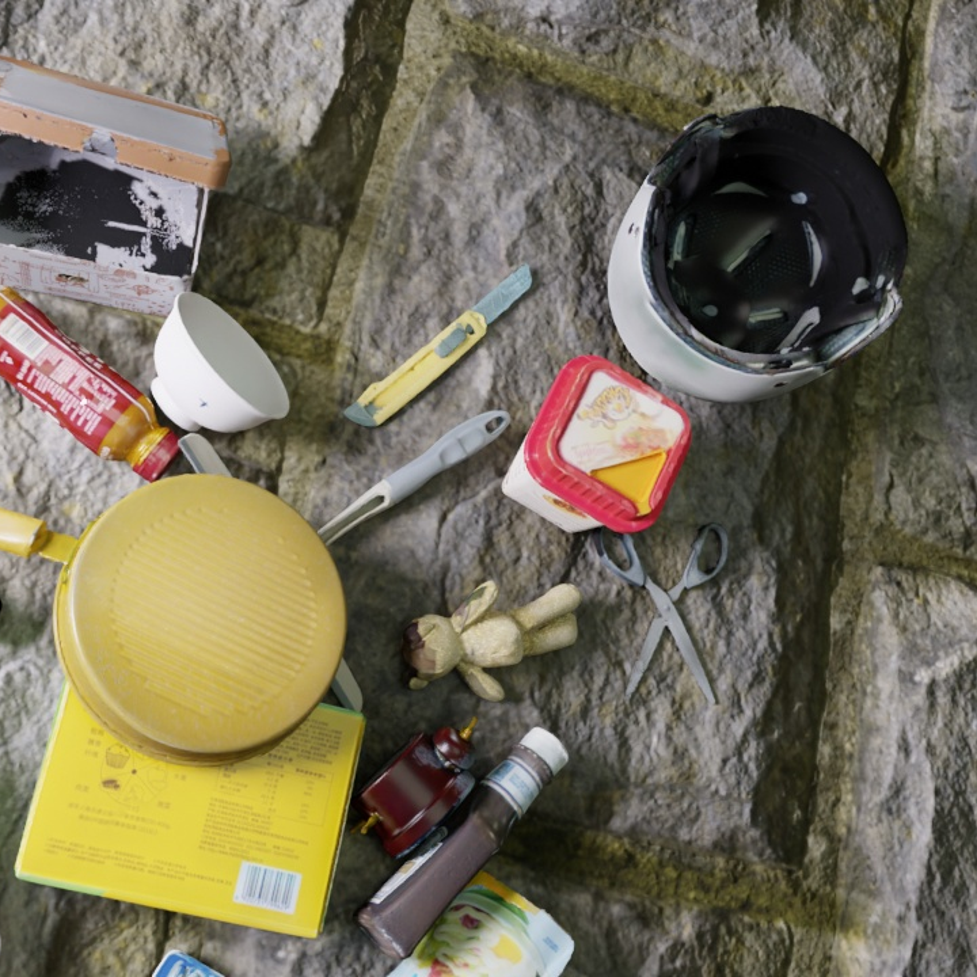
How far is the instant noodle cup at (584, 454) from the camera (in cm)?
97.5
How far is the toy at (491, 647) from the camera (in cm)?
96.0
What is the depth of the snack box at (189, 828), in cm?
86.4
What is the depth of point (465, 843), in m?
0.88
